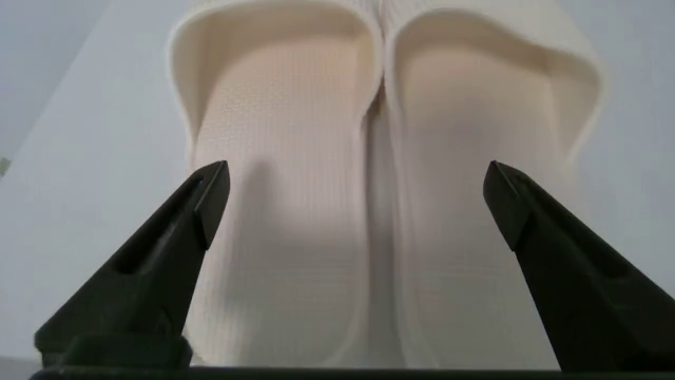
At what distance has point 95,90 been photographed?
0.639 feet

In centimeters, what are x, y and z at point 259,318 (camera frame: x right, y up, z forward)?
(-2.7, -4.8, 12.8)

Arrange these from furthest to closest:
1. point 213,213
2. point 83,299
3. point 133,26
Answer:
point 133,26 > point 213,213 > point 83,299

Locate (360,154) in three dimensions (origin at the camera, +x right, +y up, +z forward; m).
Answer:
(0.013, 0.016, 0.164)

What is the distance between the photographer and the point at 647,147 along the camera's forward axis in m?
0.18

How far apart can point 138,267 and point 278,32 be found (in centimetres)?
13.8

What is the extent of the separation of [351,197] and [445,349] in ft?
0.23

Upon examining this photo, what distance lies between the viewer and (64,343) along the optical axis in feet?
0.20

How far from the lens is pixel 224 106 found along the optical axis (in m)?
0.17

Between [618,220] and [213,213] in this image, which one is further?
[618,220]

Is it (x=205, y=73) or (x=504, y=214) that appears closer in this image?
(x=504, y=214)

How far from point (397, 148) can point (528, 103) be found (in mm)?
76

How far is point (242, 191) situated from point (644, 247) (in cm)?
18.3

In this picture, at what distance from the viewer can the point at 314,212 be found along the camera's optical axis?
15.2 cm

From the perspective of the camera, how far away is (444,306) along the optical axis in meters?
0.13

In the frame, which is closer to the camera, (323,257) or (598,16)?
(323,257)

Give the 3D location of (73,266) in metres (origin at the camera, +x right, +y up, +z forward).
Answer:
(-0.113, -0.034, 0.149)

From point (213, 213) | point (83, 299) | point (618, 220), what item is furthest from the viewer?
point (618, 220)

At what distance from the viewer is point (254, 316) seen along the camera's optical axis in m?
0.13

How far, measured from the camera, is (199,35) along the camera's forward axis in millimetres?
154

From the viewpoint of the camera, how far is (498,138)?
6.70 inches

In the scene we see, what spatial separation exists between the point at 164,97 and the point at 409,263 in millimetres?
157

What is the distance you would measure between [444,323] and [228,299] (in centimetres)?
8.2
